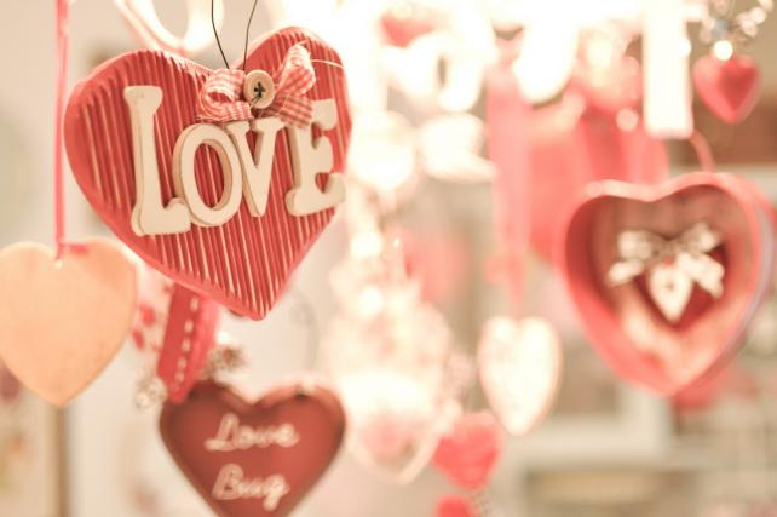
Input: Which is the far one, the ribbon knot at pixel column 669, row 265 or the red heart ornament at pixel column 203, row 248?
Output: The ribbon knot
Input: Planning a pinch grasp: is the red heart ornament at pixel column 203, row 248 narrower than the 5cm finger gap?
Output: No
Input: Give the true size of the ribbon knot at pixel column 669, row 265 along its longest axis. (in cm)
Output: About 5.0cm
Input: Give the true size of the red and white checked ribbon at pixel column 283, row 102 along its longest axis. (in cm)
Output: About 4.2cm
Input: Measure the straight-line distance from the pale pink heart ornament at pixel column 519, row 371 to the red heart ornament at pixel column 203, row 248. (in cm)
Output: About 30.8cm
